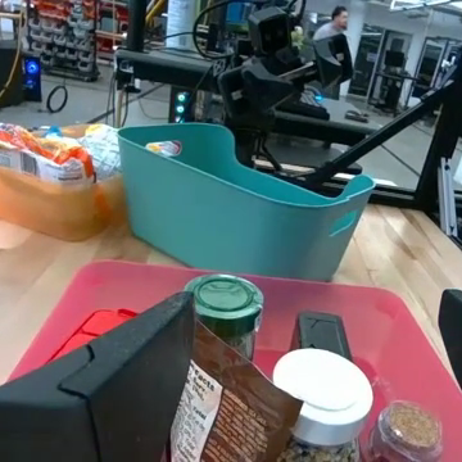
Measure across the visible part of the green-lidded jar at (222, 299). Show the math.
Physical size ~ 4.6 cm
Endpoints: (195, 278), (259, 328)
Size in pixels = sqrt((259 - 195)**2 + (328 - 278)**2) = 81 px
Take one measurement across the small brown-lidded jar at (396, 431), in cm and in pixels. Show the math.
Physical size ~ 3.7 cm
Endpoints: (372, 431), (440, 431)
Size in pixels = 440 - 372 = 68 px
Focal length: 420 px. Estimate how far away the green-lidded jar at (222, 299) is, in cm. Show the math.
Depth = focal length * physical size / size in pixels = 420 * 4.6 / 81 = 23.9 cm
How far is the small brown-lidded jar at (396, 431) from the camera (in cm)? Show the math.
Depth = focal length * physical size / size in pixels = 420 * 3.7 / 68 = 22.9 cm
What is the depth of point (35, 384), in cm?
6.0
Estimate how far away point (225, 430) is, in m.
0.17
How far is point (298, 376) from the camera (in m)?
0.18
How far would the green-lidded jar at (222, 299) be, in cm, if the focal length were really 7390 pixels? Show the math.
Depth = focal length * physical size / size in pixels = 7390 * 4.6 / 81 = 419.7 cm
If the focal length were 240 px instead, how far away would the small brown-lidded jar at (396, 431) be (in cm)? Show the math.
Depth = focal length * physical size / size in pixels = 240 * 3.7 / 68 = 13.1 cm
